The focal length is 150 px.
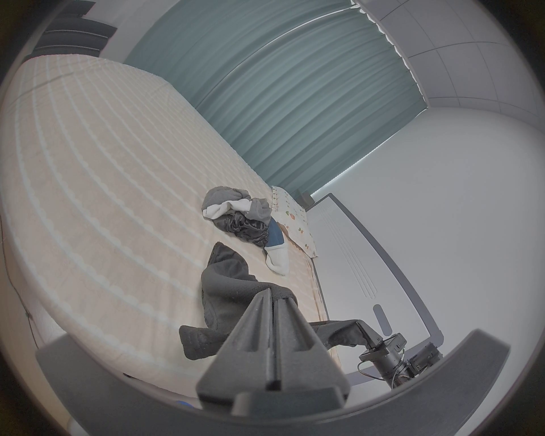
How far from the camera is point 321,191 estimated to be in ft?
5.593

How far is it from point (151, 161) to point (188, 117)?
2.390 ft

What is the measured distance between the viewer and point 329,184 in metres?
1.694

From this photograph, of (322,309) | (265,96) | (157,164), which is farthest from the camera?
(265,96)

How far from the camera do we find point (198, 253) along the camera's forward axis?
0.352 meters

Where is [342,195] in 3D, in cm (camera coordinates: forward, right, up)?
(135.7, 68.9, 22.3)

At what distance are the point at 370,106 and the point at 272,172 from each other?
4.754 feet

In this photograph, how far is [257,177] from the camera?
1.317 metres

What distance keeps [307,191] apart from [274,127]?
0.878 m

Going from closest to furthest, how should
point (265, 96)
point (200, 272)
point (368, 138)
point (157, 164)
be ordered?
point (200, 272) → point (157, 164) → point (265, 96) → point (368, 138)

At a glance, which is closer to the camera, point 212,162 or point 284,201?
point 212,162

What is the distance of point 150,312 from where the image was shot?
0.180 metres

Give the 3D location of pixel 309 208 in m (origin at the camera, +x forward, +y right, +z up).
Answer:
(1.580, 0.406, 0.105)

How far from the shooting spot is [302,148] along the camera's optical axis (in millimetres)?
1573

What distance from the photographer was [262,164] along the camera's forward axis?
1.664 m

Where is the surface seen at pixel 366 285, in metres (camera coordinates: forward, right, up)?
(0.627, 0.475, -0.340)

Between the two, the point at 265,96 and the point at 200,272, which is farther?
the point at 265,96

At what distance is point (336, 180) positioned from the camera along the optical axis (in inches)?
65.47

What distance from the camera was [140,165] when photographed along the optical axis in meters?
0.322

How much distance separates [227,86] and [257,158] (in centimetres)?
88.8

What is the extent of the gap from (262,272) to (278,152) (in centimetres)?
143.0

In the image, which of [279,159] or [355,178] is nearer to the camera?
[355,178]

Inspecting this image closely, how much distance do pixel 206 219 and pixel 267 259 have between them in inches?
11.19
